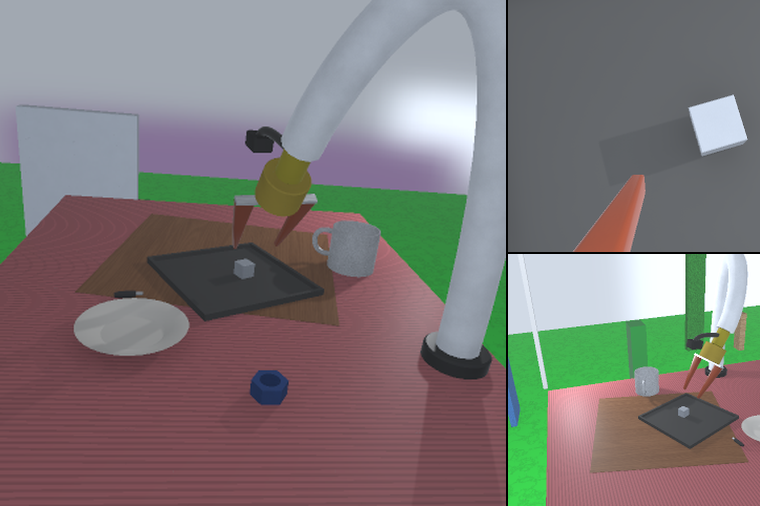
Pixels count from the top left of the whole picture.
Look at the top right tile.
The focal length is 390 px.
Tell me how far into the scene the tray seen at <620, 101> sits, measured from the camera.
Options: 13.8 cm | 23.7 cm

23.7 cm

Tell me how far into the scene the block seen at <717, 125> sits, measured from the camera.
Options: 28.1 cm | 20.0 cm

20.0 cm

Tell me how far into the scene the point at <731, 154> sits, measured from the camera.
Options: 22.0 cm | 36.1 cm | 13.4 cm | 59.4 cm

22.0 cm

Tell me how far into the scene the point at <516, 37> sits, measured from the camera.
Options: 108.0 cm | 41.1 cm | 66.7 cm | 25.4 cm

25.4 cm

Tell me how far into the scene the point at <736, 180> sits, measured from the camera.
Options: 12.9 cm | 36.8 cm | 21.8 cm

21.8 cm

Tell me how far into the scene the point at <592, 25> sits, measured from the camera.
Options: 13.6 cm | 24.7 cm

24.7 cm

